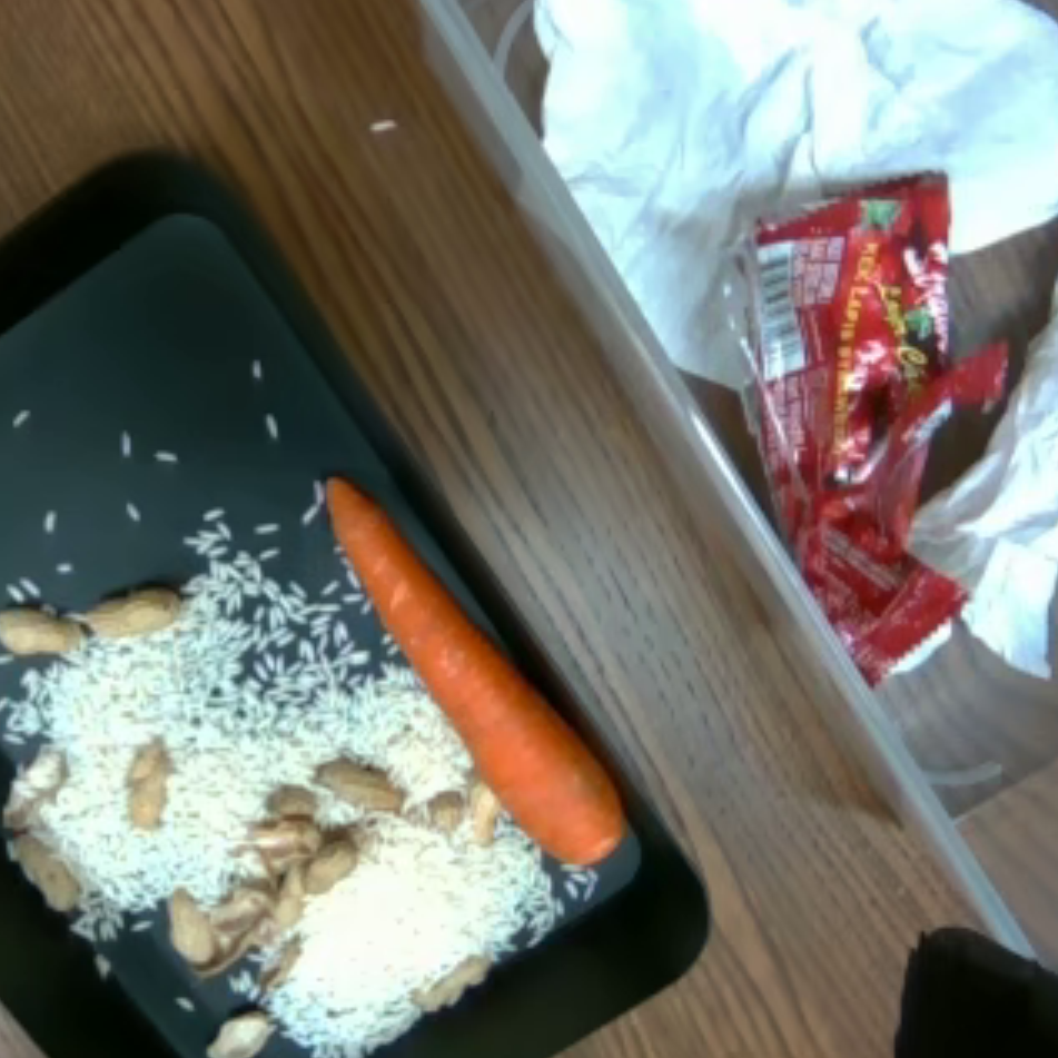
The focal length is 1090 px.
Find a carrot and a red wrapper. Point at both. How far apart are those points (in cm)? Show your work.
Carrot: pixel (539, 765), depth ≈ 31.3 cm
Red wrapper: pixel (866, 385), depth ≈ 29.4 cm
Offset in the image plane ≈ 13.7 cm
Depth offset = 31.3 - 29.4 = 1.9 cm
Total distance = √(offset in the image plane² + depth offset²) = √(13.7² + 1.9²) = 13.8 cm
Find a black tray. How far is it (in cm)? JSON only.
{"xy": [101, 332], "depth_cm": 31.2}
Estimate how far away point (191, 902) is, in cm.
34.6
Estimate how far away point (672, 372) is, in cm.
29.1
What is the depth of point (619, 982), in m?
0.328
